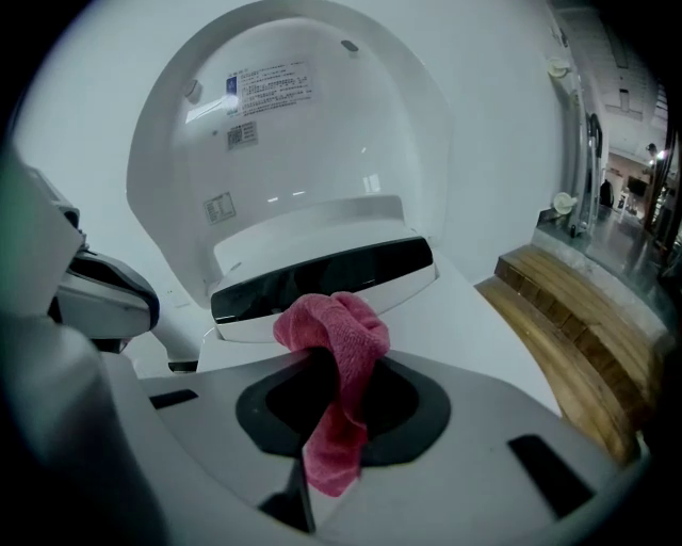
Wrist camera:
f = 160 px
[INFO] depth to pixel (459,294): 17.5 centimetres
[INFO] pixel (467,366) to pixel (415,175) straight line: 26.1 centimetres
[INFO] more remote of pixel (262,371) and pixel (291,260): pixel (291,260)
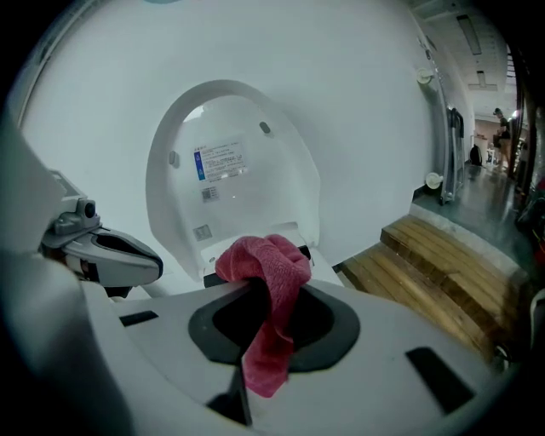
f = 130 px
[INFO] depth to the pink-red cloth at (284,292): 8.3 centimetres
[INFO] the pink-red cloth at (284,292) to pixel (180,253) straight line: 36.6 centimetres
[INFO] more remote of pixel (347,186) and pixel (193,270): pixel (347,186)
